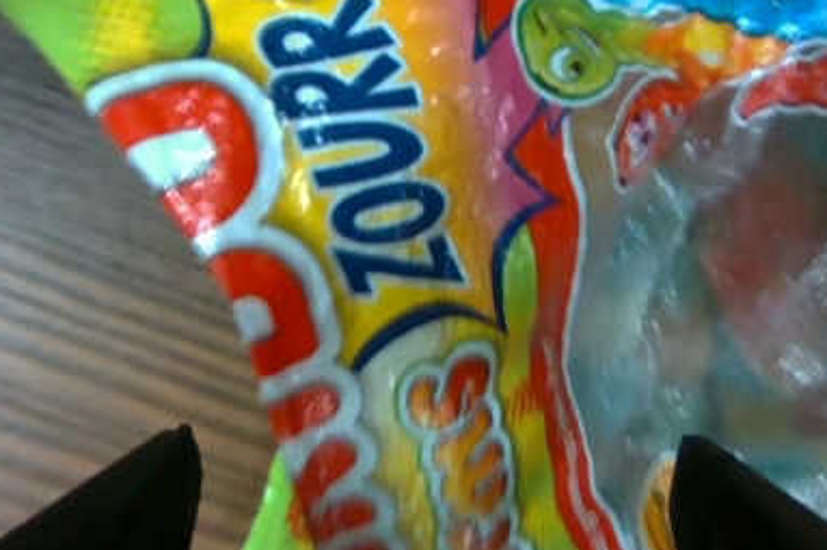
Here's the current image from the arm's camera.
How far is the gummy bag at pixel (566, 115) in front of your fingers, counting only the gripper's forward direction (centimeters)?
2.4 centimeters
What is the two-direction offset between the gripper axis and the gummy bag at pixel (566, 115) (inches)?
right 0.7 inches, up 1.7 inches
